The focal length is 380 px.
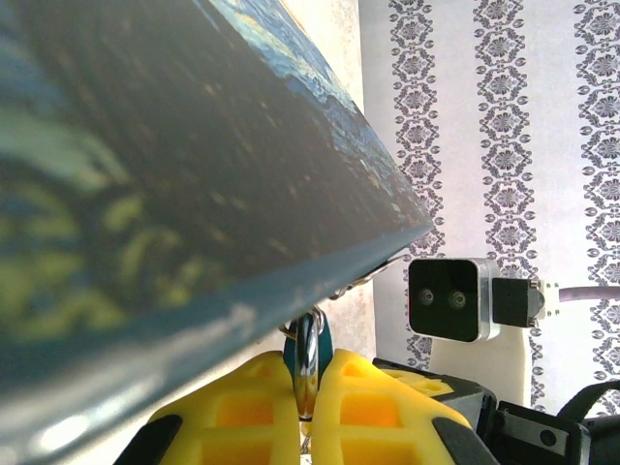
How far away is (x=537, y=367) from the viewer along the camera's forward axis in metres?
0.576

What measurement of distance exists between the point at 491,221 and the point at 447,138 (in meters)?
0.154

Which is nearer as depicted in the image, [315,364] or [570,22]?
[315,364]

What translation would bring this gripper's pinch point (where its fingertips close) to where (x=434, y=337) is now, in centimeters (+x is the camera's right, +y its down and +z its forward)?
(6.8, 1.9, 10.6)

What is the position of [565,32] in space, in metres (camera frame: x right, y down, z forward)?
(0.393, -0.306, 0.566)

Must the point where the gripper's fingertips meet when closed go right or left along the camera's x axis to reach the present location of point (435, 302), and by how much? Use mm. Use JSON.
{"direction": "right", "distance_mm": 69}

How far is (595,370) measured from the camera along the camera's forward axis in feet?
1.801

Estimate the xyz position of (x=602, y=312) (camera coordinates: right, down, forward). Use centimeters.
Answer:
(43.3, 11.1, 54.6)

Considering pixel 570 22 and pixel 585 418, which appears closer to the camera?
pixel 585 418

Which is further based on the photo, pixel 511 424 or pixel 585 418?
pixel 585 418

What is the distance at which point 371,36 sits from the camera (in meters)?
0.678

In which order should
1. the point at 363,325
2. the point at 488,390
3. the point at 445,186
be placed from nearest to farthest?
the point at 488,390 → the point at 363,325 → the point at 445,186

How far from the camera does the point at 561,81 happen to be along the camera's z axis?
1.865ft

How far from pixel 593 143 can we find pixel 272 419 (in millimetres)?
669

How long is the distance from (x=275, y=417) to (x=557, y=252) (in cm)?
63.6

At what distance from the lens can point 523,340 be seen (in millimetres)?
186

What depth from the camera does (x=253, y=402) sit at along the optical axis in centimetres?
7.2

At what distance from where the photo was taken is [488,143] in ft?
1.990

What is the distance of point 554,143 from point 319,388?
0.647 m

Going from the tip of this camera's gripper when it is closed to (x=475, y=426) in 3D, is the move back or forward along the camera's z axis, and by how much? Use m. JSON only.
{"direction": "forward", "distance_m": 0.055}

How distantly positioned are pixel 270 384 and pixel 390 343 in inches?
24.56

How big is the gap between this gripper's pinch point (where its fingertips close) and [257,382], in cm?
2.1

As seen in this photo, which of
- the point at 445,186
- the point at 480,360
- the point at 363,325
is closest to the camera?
the point at 480,360

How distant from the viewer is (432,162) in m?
0.638

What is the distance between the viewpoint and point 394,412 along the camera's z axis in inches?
2.72

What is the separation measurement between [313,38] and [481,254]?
421 millimetres

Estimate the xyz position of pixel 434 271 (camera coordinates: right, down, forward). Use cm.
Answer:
(6.9, 1.9, 20.2)
